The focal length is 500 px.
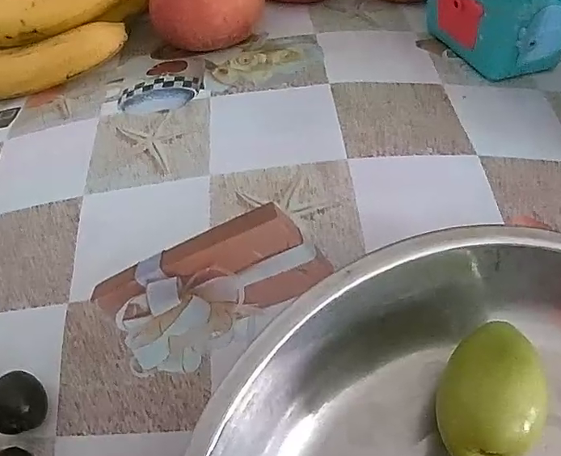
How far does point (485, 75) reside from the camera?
0.272 m

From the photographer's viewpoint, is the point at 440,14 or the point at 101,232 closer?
the point at 101,232

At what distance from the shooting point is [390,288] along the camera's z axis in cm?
16.6

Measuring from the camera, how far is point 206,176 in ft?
0.783

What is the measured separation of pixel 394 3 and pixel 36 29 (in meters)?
0.244

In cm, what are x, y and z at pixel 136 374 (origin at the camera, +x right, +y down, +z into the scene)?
(-5.7, 5.6, 18.3)

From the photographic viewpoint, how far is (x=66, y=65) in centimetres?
29.4

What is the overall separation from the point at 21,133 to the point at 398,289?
0.807 feet

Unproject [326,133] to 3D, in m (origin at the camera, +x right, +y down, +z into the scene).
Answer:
(0.023, -0.048, 0.248)

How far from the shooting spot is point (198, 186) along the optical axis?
23.6cm

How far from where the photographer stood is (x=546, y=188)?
0.727 feet

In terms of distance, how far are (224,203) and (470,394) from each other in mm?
137

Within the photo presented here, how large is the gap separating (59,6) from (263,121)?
0.526ft

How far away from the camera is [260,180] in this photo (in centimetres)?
23.3

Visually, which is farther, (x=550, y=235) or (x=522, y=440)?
(x=550, y=235)

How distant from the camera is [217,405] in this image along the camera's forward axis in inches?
5.57

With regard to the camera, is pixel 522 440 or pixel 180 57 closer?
pixel 522 440
